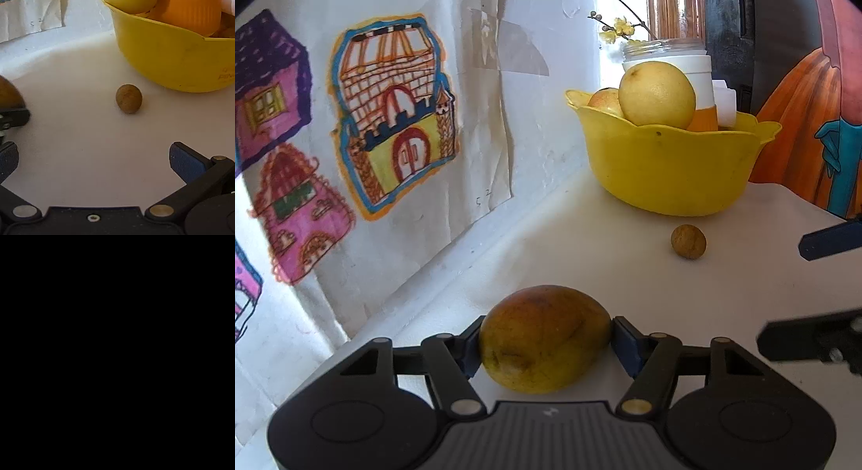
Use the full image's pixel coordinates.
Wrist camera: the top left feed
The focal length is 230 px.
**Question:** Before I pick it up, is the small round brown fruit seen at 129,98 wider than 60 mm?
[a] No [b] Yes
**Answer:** a

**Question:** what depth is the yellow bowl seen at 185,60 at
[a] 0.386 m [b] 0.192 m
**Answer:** b

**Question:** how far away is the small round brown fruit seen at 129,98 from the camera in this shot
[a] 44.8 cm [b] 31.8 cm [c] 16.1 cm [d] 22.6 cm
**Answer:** d

